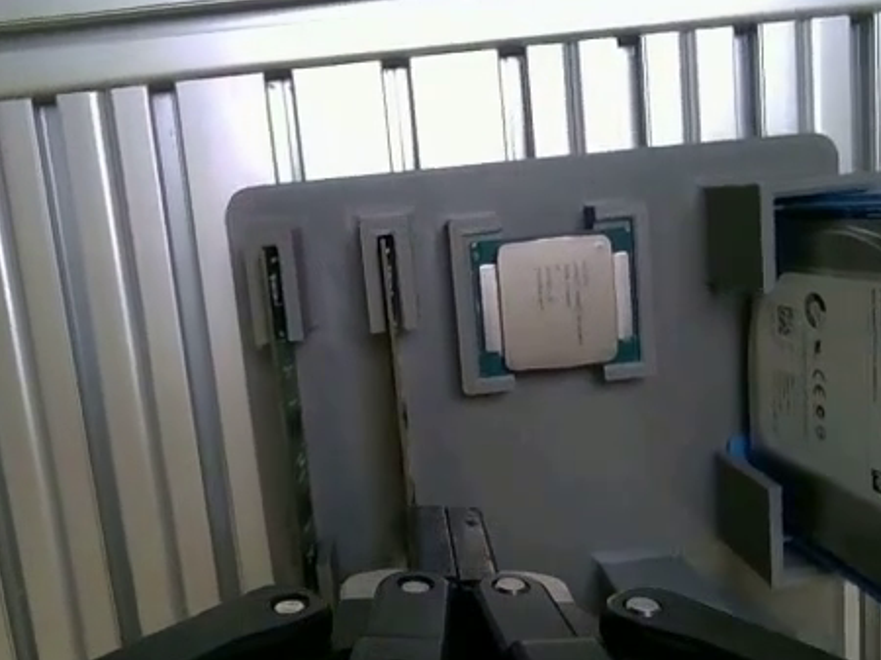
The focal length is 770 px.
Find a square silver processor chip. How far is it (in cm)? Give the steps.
Pixel: (558, 300)
Endpoints: (553, 237), (563, 366)
Apparent size = sqrt((563 - 553)**2 + (366 - 237)**2) = 129 px
Real size ~ 4.2 cm
Distance = focal length * real size / apparent size = 770 * 4.2 / 129 = 25.1 cm
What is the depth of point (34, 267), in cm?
26.8
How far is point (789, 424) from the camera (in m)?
0.24
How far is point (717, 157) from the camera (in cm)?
25.9
